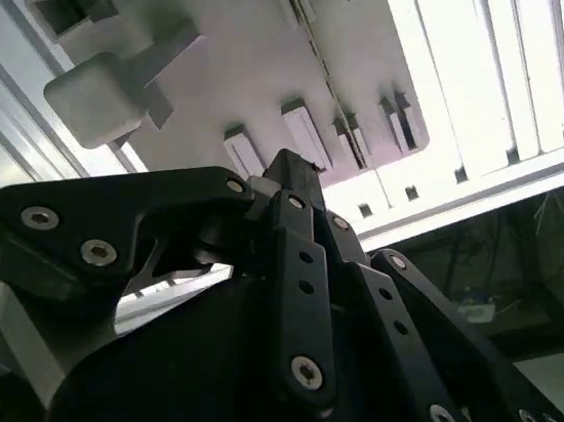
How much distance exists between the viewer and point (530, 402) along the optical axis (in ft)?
0.295

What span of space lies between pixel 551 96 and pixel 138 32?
290mm

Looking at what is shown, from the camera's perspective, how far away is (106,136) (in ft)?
0.508

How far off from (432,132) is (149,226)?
266mm

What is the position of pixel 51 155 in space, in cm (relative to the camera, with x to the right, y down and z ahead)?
(-18.8, -4.6, 32.0)

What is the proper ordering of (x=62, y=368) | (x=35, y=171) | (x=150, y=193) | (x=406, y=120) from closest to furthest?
(x=62, y=368) < (x=150, y=193) < (x=406, y=120) < (x=35, y=171)

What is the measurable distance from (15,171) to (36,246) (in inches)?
12.66

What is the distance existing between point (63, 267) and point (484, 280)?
1.597 metres

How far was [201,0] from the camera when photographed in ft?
0.820

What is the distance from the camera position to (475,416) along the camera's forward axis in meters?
0.091

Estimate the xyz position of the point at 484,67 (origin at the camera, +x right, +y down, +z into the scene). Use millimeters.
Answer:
(139, -99, 279)

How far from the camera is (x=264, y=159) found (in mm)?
311

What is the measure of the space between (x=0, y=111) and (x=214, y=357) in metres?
0.325

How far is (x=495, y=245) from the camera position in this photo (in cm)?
137.6

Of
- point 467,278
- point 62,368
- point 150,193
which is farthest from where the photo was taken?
point 467,278

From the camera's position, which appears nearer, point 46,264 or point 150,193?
point 46,264

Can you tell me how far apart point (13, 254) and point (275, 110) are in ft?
0.787

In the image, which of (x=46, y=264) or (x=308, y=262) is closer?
(x=46, y=264)

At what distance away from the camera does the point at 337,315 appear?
95mm

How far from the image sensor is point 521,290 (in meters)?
1.489

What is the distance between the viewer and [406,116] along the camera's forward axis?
26.8cm

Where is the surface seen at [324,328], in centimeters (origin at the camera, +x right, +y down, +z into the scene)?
(0.8, 2.2, 7.8)

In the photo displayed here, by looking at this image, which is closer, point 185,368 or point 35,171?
point 185,368
